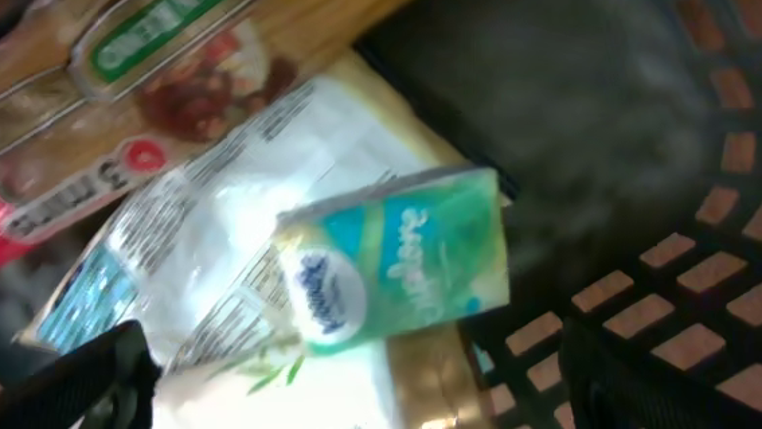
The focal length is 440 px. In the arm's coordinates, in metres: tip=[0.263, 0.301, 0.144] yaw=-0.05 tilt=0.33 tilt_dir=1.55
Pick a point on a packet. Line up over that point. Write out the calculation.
Packet: pixel (178, 32)
Going straight down, the gripper lands at: (359, 225)
Gap right in the picture ≈ -0.066 m
Gap up in the picture ≈ 0.081 m
Picture right, in the arm's axes = (cos(yaw), sin(yaw)) = (cos(-0.05), sin(-0.05)) = (0.999, -0.050)
Picture up, in the arm's axes = (-sin(yaw), cos(yaw)) = (0.050, 0.999)
Move = gap right · picture right + gap up · picture up = -0.066 · (0.999, -0.050) + 0.081 · (0.050, 0.999) = (-0.062, 0.084) m
Target = tip + move = (0.263, 0.301) + (-0.062, 0.084) = (0.201, 0.385) m
Length of the move = √((-0.062)² + 0.084²) = 0.104 m
Lined up before moving (within 0.02 m)? 0.104 ≥ 0.02, so no
